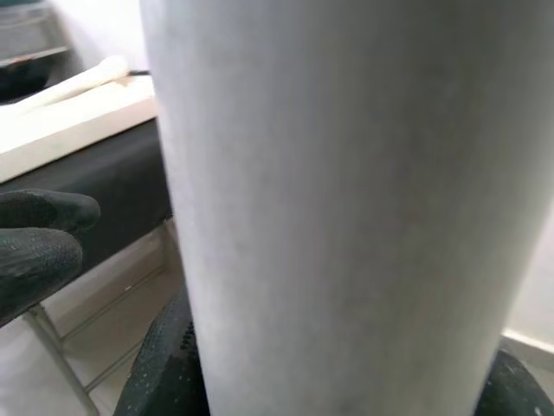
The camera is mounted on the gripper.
Operator: What's the range from the camera to the leg at (329, 199) (inches)? If it isn't there, say 'null'.
Robot: Roughly 2.5 inches.
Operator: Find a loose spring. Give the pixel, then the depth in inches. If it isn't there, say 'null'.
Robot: null
Operator: How far is the spot at pixel (211, 308) from where the picture was taken (inches)?
Robot: 2.8 inches from the camera.
